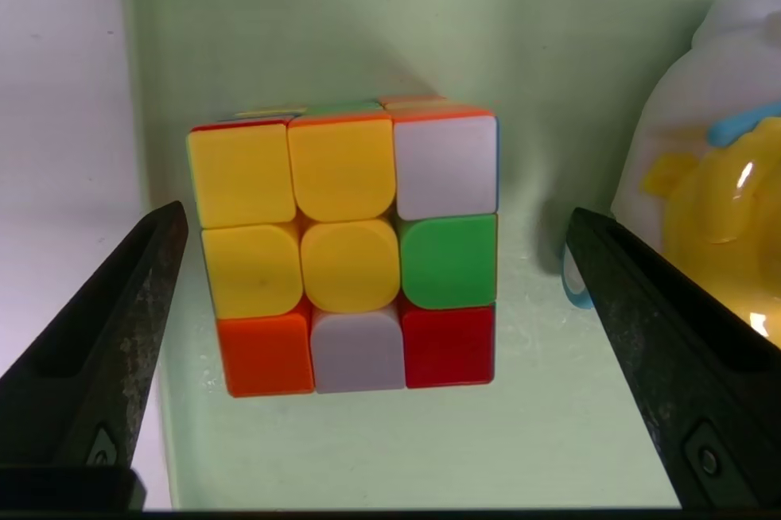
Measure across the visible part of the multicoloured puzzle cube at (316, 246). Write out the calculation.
Actual span ≈ 5.5 cm
Endpoints: (205, 253), (496, 237)
Span in the image = √((496 − 205)² + (253 − 237)²) = 291 px
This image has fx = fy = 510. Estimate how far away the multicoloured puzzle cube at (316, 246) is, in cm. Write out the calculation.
Depth = focal length × actual span / span in the image = 510 × 5.5 / 291 = 9.6 cm
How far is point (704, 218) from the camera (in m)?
0.11
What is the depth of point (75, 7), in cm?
14.1
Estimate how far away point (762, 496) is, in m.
0.07
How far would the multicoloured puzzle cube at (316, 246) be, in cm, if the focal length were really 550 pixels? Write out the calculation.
Depth = focal length × actual span / span in the image = 550 × 5.5 / 291 = 10.4 cm
